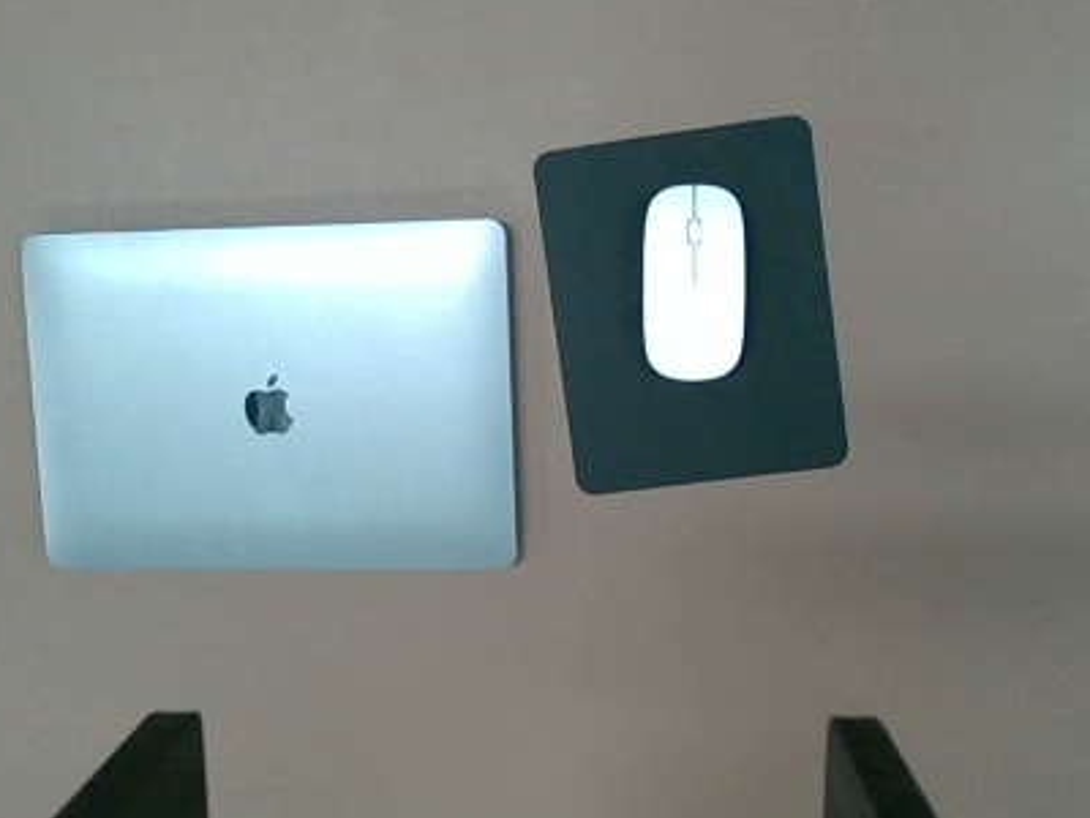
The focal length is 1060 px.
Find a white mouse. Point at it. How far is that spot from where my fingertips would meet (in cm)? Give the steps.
Where the fingertips would meet: pixel (514, 771), depth ~ 16.4 cm
White mouse: pixel (696, 257), depth ~ 60.9 cm
Forward = object depth - fingertip depth = 60.9 - 16.4 = 44.5 cm
Right of the fingertips ~ 7.7 cm
Down from the fingertips ~ -12.8 cm
Distance = sqrt(forward**2 + right**2 + down**2) = sqrt(44.5**2 + 7.7**2 + (-12.8)**2) = 46.9 cm
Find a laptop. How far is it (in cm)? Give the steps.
Location: (265, 399)
Edges: (32, 408), (512, 393)
Size in pixels = sqrt((512 - 32)**2 + (408 - 393)**2) = 480 px
Real size ~ 30.6 cm
Depth = focal length * real size / size in pixels = 1060 * 30.6 / 480 = 67.6 cm
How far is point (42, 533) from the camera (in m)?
0.675
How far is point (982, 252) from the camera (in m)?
0.614
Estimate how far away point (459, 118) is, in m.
0.629
